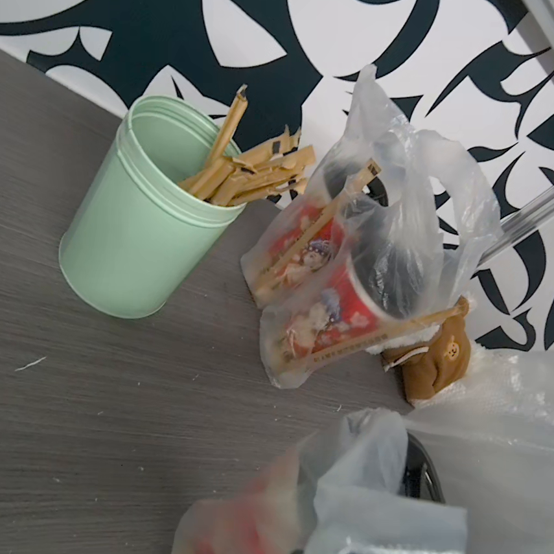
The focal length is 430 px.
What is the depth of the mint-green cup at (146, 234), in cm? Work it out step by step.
True size ≈ 18.1 cm
Opposite edges: (107, 313), (207, 116)
Size in the image = √((207 − 107)² + (313 − 116)²) = 221 px
Distance from the camera = focal length × true size / size in the image = 430 × 18.1 / 221 = 35.2 cm
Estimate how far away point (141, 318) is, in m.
0.417
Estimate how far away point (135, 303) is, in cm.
38.9
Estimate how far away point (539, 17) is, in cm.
52.7
